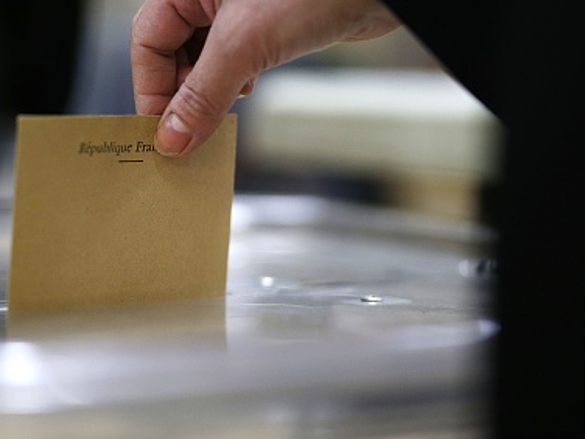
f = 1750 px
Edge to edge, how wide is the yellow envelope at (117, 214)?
The breadth of the yellow envelope at (117, 214) is about 90 mm.
